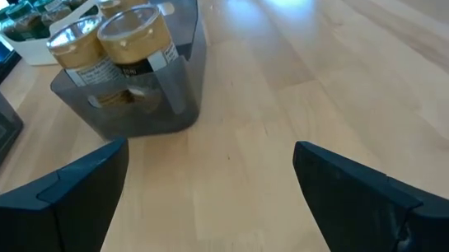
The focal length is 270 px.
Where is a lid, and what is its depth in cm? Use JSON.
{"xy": [21, 9], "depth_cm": 46.5}
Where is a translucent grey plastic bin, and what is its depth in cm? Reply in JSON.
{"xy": [134, 119], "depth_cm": 26.8}
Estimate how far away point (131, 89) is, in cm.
24.1
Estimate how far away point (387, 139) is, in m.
0.20
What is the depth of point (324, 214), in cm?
8.9
